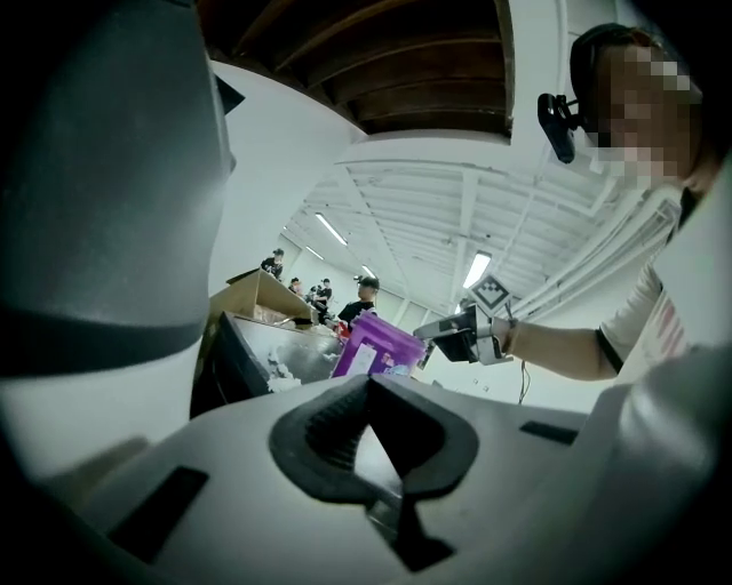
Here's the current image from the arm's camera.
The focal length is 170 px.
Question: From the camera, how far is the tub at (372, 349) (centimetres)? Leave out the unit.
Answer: 29.2

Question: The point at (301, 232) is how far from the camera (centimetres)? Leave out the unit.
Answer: 460.7

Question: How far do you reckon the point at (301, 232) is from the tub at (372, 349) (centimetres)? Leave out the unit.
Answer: 502.0

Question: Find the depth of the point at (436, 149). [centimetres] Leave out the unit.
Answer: 107.1

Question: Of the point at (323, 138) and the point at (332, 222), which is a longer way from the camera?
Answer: point at (332, 222)

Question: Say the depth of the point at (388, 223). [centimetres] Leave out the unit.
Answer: 291.3

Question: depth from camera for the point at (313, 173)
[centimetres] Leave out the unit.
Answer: 124.0

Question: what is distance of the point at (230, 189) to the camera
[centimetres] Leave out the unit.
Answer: 80.2

